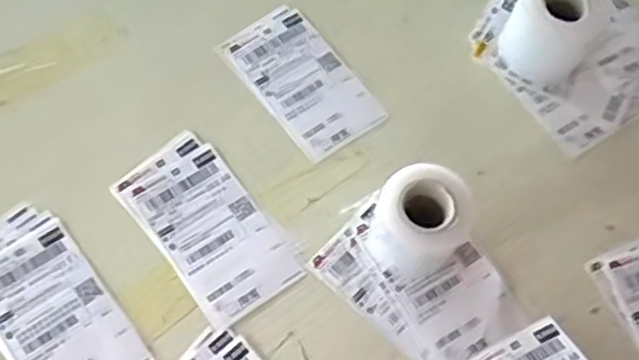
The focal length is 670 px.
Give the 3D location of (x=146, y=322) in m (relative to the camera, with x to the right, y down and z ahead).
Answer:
(-0.120, 0.099, 0.459)

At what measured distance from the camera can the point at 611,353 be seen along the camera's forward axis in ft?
1.571

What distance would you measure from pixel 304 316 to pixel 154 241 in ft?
0.398

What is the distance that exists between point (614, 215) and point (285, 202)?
0.249m

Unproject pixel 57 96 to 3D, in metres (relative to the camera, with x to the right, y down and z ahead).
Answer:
(-0.204, -0.065, 0.518)

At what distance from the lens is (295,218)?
1.646 ft

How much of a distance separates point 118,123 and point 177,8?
0.113 m

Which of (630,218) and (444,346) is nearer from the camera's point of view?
(444,346)

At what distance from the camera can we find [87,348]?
1.465ft

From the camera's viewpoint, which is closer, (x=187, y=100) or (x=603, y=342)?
(x=603, y=342)

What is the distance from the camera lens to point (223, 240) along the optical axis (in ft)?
1.604

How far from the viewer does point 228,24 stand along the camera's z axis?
0.558 m

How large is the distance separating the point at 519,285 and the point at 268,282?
184 mm

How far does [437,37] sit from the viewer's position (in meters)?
0.570

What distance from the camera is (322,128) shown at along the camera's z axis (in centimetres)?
53.2

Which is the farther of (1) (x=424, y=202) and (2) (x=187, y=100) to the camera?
(2) (x=187, y=100)

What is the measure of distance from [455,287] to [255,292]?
14.6 cm

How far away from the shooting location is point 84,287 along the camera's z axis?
46.4 centimetres

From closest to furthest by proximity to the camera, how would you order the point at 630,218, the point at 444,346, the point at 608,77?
the point at 444,346
the point at 630,218
the point at 608,77

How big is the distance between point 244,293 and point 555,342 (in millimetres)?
219

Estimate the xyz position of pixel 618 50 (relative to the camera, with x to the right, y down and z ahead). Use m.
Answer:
(0.247, -0.107, 0.573)

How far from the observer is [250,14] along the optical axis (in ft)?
1.859

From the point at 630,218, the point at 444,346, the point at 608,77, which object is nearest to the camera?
the point at 444,346
